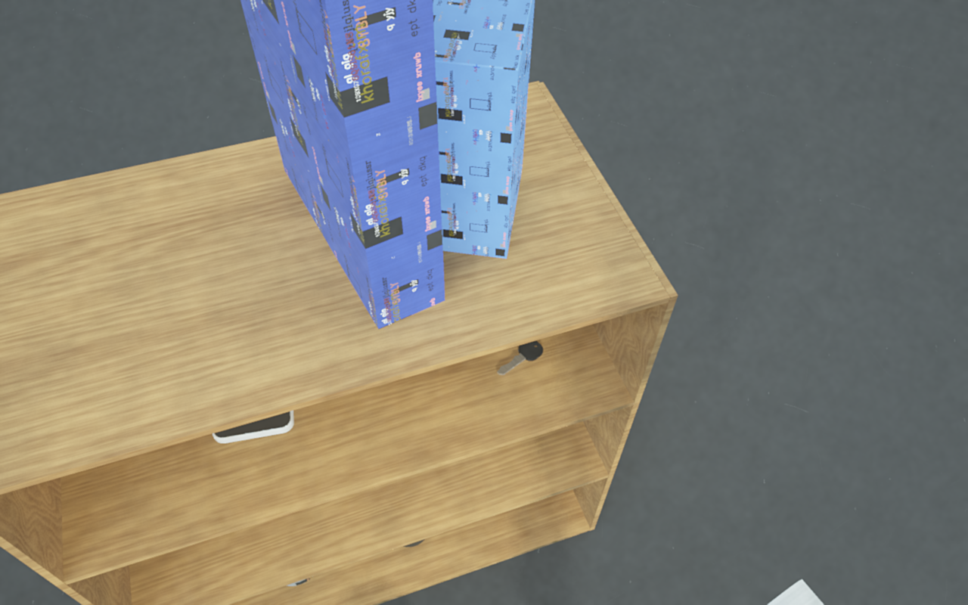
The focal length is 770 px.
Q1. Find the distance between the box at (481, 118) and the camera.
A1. 48.8 centimeters.

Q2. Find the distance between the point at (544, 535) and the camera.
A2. 94.6 centimeters.

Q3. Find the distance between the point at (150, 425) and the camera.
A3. 50.3 centimeters.

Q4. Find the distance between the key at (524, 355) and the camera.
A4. 72.5 centimeters.

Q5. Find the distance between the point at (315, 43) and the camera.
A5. 39.0 centimeters.

